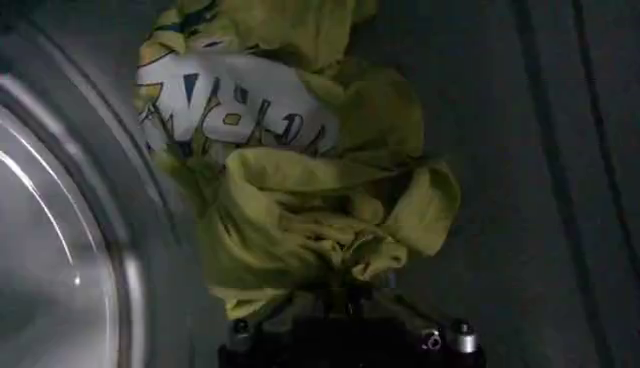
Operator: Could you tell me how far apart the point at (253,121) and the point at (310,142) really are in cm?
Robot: 3.2 cm
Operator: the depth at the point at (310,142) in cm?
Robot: 17.7 cm
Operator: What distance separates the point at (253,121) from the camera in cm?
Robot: 17.3 cm
